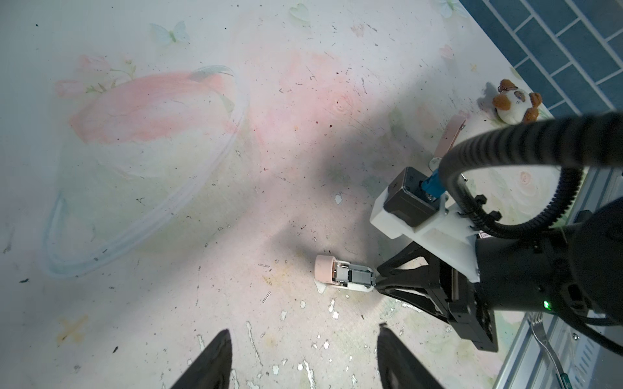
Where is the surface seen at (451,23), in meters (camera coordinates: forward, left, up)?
(0.454, -0.307, 0.366)

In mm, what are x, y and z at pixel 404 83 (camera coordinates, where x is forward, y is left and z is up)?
(373, -173, 207)

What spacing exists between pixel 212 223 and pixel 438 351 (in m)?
0.31

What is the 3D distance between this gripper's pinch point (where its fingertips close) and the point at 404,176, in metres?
0.12

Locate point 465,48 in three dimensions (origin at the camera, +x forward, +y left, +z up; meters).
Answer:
(0.446, -0.330, 0.314)

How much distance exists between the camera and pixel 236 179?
10.10 inches

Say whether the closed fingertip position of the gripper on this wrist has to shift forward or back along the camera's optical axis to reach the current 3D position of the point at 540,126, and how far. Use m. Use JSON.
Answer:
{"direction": "back", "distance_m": 0.031}

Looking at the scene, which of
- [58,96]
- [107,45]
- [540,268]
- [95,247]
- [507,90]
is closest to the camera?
[540,268]

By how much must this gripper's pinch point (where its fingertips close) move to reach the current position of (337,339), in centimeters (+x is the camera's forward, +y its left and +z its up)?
(15.1, -4.0, -8.2)

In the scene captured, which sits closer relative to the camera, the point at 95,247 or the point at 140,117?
the point at 95,247

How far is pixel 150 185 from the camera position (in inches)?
9.09

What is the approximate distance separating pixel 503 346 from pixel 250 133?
0.44 metres

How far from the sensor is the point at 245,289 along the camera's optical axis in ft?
0.76

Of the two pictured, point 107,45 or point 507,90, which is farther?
point 507,90

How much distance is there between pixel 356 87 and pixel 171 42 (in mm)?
259

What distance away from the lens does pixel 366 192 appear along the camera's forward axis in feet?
0.99

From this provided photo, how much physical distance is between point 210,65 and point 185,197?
0.17 meters

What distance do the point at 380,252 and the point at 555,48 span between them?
0.61 m

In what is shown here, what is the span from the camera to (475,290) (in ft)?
0.56

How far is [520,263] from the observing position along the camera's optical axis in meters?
0.15

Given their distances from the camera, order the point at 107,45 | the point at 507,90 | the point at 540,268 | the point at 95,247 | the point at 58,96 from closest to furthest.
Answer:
the point at 540,268 → the point at 95,247 → the point at 58,96 → the point at 107,45 → the point at 507,90

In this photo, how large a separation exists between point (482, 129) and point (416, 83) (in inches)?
5.86

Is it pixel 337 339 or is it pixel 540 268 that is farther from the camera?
pixel 337 339

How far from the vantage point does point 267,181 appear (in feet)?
0.87

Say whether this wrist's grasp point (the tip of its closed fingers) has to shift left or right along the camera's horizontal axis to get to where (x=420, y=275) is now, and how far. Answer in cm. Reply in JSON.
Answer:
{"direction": "right", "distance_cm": 10.5}

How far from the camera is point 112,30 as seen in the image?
0.26 metres

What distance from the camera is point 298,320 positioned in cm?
23.9
